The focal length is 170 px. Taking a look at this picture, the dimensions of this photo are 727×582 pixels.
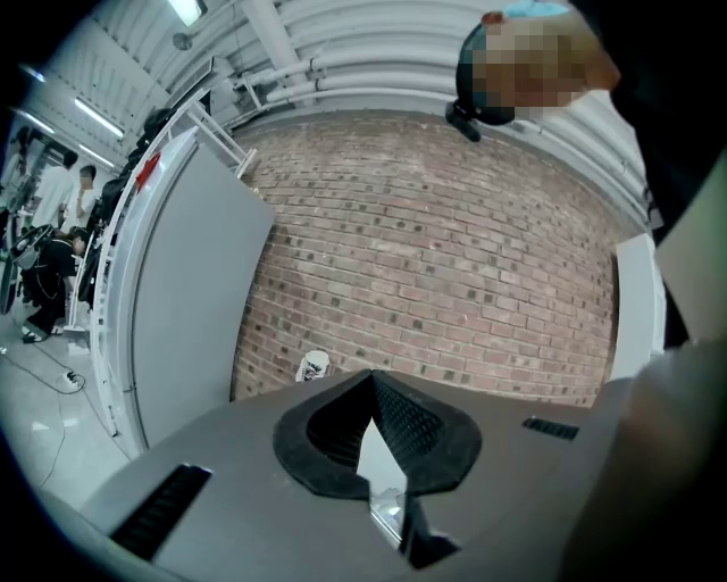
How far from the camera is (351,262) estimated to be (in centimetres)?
74.5

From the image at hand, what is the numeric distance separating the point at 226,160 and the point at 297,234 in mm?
882

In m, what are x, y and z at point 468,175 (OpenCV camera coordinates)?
(0.531, -0.592, 0.728)

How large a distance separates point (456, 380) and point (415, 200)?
32.11 inches

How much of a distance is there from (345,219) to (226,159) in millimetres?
1040

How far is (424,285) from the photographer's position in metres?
0.68

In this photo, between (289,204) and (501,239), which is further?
(289,204)

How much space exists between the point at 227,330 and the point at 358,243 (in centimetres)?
71.4

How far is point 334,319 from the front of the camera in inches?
28.27

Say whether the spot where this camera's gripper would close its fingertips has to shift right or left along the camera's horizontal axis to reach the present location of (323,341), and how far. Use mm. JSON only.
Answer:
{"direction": "left", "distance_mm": 198}

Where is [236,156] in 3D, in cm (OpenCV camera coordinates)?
(-90.0, -91.4, 83.6)

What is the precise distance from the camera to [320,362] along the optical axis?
598mm

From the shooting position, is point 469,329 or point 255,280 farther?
point 255,280

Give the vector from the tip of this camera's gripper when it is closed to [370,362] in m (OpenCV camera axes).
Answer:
(0.007, 0.249, 0.560)

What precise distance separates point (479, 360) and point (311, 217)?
1018 mm

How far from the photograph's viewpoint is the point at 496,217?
67.7 centimetres

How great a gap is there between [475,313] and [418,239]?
395 millimetres

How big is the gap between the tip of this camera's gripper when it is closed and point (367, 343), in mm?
599

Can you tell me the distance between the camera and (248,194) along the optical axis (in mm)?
569

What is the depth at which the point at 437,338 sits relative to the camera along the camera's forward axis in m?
0.65

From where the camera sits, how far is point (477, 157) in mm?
738

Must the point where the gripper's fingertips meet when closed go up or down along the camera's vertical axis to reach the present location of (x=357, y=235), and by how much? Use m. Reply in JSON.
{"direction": "up", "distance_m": 0.293}

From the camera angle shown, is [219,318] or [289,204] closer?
[219,318]

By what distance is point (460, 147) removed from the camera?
76.2 cm

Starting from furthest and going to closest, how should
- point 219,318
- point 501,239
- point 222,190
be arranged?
point 501,239
point 219,318
point 222,190

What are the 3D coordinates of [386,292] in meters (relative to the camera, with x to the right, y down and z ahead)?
(0.081, 0.018, 0.703)

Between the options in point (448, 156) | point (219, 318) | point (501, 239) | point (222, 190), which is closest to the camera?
point (222, 190)
